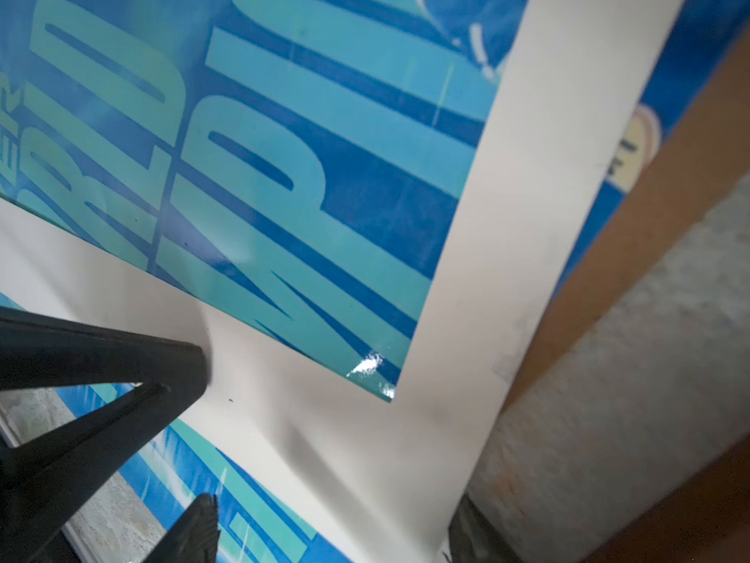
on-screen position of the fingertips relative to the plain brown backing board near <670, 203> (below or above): Below.
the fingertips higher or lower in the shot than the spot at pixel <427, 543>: Higher.
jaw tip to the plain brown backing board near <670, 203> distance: 10.1 cm.
